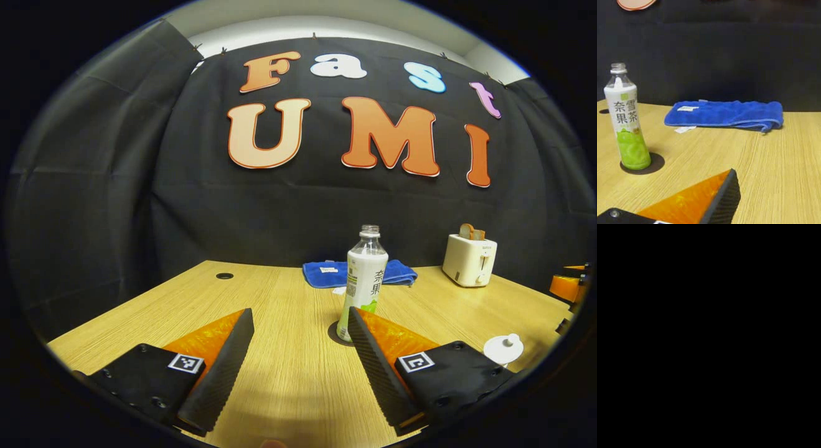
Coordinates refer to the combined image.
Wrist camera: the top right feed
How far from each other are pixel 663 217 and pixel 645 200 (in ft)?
0.90

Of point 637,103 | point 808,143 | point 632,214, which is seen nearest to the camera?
point 632,214

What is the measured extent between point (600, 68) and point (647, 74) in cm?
27.4

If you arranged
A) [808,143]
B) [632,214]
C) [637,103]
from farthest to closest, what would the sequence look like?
[808,143] > [637,103] > [632,214]

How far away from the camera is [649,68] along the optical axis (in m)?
0.85

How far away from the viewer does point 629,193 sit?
36.7 cm

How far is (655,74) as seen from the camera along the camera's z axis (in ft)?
2.80

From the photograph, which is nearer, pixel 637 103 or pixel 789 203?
pixel 789 203

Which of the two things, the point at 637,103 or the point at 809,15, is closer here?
the point at 637,103

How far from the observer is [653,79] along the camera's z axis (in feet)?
2.85

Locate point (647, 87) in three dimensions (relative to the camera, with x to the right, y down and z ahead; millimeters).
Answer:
(-247, -97, 893)

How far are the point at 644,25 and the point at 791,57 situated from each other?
1.793ft

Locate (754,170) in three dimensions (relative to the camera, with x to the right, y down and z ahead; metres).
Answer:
(0.078, 0.127, 0.423)

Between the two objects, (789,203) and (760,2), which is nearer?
(789,203)

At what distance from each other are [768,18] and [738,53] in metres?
0.16

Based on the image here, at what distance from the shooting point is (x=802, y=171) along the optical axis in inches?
15.44

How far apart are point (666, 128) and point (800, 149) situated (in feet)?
1.24

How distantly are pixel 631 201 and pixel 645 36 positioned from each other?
661mm

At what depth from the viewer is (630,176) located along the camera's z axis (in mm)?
420

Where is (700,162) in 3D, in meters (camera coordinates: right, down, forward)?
(-0.023, 0.118, 0.470)

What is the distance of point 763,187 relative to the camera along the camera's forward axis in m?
0.36

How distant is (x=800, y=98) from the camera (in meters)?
0.69

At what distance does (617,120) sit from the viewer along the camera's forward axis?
412 millimetres
